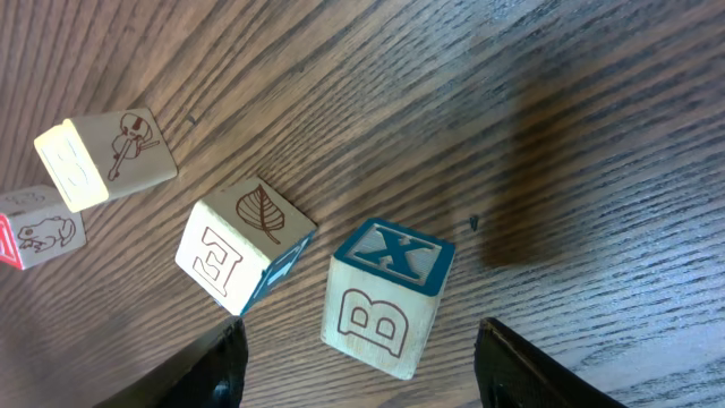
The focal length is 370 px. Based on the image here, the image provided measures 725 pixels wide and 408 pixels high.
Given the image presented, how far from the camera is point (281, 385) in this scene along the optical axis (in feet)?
0.576

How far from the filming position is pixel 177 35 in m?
0.131

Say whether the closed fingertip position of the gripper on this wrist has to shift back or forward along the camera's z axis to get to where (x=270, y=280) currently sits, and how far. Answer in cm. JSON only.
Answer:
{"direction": "forward", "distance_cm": 3.0}

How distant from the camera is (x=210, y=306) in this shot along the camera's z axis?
177mm

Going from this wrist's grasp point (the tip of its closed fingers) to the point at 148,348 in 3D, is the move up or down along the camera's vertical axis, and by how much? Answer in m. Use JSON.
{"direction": "down", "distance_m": 0.052}

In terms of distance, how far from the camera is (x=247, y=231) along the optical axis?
11.3cm

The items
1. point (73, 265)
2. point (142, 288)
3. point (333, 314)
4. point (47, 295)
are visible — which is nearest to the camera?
point (333, 314)

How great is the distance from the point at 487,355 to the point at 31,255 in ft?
0.701

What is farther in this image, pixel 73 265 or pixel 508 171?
pixel 73 265

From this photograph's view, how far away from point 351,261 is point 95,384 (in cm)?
28.1

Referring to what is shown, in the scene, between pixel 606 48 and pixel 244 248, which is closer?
pixel 606 48

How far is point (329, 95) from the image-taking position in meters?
0.115

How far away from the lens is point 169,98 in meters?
0.143

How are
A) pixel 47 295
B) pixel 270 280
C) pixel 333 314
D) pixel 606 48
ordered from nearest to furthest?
pixel 606 48 → pixel 333 314 → pixel 270 280 → pixel 47 295

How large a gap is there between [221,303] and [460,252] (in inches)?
3.17

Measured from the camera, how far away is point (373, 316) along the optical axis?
9.8 centimetres

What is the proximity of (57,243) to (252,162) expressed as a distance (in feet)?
0.437

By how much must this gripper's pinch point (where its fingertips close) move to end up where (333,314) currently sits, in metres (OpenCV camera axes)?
(-0.007, -0.003, 0.009)

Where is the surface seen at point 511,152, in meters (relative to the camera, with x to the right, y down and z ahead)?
(0.041, -0.013, 0.099)

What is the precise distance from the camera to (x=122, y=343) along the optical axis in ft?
0.748

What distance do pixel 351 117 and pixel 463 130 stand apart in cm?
3.4

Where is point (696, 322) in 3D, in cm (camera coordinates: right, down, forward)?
(8.7, 3.1, 9.4)

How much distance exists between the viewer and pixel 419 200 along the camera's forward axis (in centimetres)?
11.4

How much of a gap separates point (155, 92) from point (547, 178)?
0.472ft

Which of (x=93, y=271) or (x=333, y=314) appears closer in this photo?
(x=333, y=314)

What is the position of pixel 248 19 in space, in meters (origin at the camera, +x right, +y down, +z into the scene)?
(-0.036, -0.059, 0.118)

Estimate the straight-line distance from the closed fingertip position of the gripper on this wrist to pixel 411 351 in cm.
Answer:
1.5
